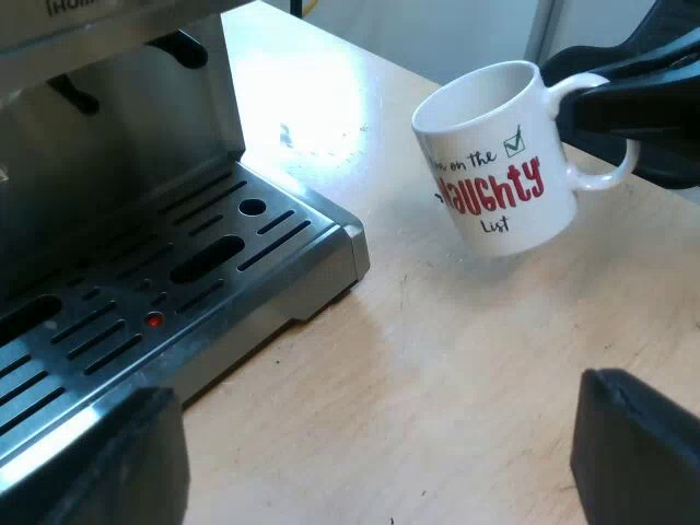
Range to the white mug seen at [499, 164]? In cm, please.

38.3 centimetres

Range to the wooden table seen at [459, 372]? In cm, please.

44.8 centimetres

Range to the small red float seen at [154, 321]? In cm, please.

38.8 centimetres

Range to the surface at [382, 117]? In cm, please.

66.8 centimetres

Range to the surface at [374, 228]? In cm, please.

54.7 centimetres

